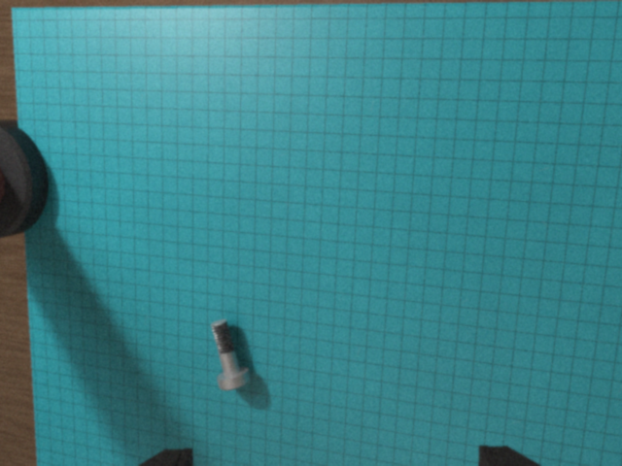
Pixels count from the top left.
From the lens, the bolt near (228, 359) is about 16.0 inches away.
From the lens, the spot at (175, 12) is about 15.4 inches away.
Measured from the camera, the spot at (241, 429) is 17.0 inches away.
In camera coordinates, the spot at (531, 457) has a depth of 14.8 inches.
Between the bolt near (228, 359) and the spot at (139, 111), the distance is 7.3 inches.
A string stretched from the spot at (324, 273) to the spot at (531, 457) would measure 7.1 inches.
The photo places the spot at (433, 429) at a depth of 15.4 inches.
